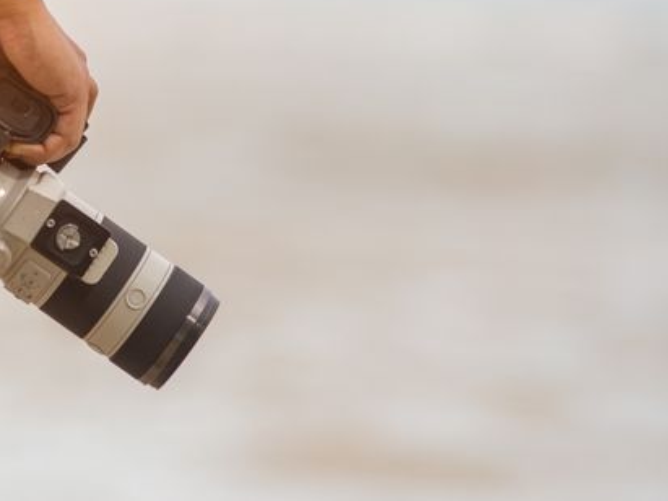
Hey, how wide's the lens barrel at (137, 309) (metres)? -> about 0.080 m
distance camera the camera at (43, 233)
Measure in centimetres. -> about 185.5 cm
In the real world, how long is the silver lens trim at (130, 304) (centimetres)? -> about 7.6 cm
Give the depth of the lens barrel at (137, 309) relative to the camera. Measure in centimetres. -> about 191.3 cm
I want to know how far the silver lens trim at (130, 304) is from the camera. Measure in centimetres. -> about 191.2 cm
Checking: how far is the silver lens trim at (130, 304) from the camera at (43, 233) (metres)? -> about 0.094 m
